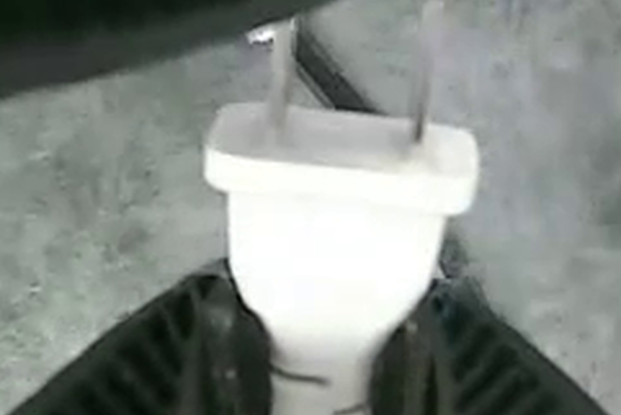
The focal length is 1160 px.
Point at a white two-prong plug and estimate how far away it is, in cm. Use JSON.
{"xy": [343, 202], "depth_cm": 11.8}
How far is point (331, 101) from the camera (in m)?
0.216
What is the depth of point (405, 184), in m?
0.117
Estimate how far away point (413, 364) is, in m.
0.121
